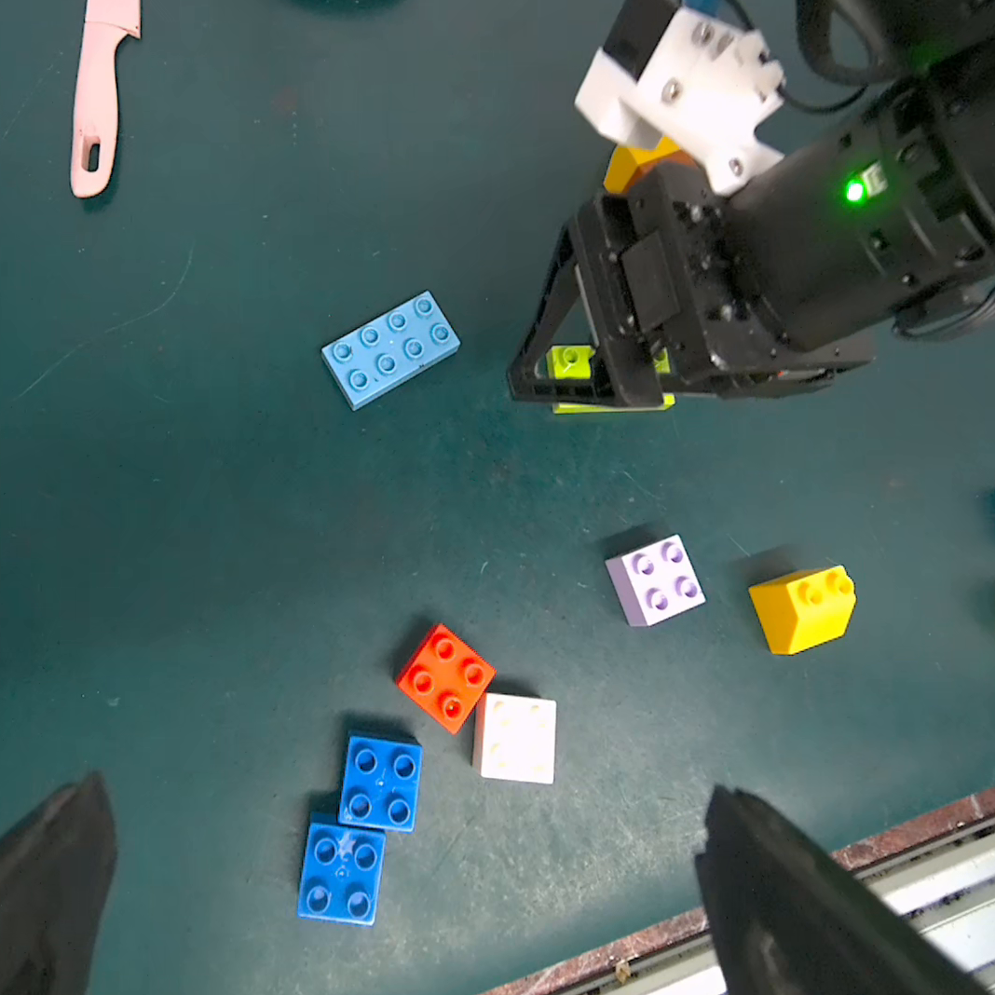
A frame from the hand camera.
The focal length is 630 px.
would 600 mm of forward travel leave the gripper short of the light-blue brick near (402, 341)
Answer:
no
